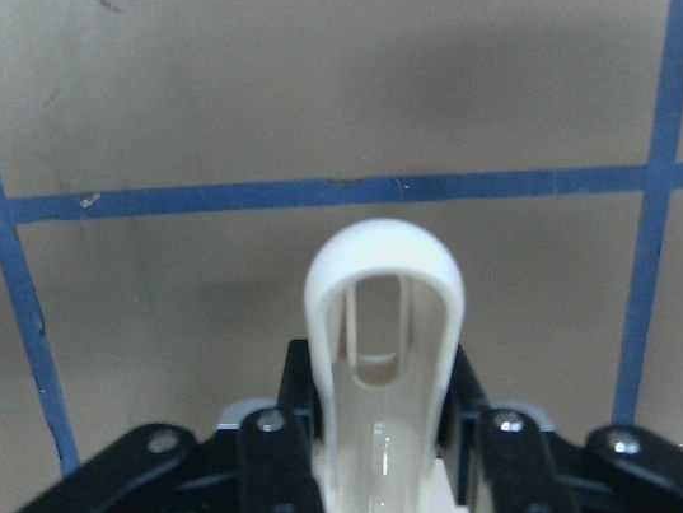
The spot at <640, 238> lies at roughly 21.6 cm from the camera.
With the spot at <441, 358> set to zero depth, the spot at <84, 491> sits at -4.7 cm.
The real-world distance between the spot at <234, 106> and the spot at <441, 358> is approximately 11.3 cm.
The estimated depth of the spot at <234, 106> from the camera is 19.7 cm.
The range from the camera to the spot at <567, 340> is 23.1 cm.
